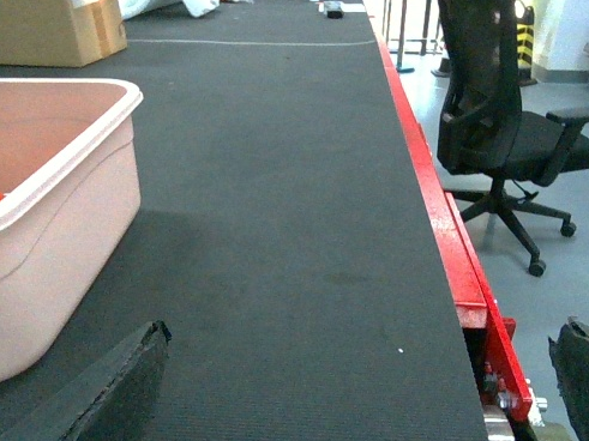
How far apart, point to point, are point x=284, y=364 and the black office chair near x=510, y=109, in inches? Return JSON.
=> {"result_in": 56.4}
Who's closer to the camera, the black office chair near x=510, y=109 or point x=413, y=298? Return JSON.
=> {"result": "point x=413, y=298"}
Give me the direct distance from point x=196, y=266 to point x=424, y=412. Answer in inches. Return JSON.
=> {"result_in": 10.2}
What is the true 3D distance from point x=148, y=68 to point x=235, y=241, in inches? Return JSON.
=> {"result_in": 32.9}
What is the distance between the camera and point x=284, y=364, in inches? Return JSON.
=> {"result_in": 14.7}
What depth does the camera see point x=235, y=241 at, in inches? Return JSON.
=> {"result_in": 20.6}
